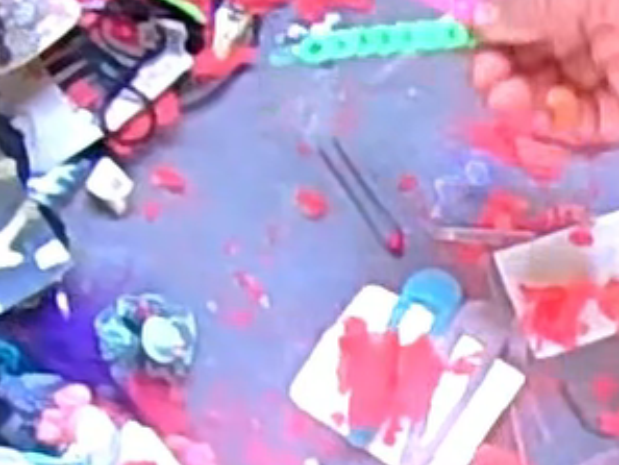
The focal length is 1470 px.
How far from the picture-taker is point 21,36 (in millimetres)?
648

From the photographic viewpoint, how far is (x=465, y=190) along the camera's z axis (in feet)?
2.118

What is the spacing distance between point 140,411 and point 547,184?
0.205 meters

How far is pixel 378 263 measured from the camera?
2.086ft

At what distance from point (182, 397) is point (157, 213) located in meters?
0.086

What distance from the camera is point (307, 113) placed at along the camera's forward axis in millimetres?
670

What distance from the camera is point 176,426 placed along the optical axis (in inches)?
23.70

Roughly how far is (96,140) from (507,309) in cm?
19.4

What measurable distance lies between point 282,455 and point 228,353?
0.164ft

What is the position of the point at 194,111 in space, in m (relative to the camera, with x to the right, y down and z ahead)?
(-0.051, -0.054, 0.666)

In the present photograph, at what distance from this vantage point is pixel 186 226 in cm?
64.5

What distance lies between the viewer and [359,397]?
0.600 meters

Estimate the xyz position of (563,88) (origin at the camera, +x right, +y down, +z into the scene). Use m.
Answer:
(0.093, -0.053, 0.542)

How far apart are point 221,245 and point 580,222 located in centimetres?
15.7

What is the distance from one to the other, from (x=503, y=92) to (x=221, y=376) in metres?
0.169

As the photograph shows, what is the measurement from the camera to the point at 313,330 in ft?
2.056

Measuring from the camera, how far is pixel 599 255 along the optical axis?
0.634m

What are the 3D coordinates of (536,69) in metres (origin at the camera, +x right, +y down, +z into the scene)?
(0.086, -0.061, 0.561)
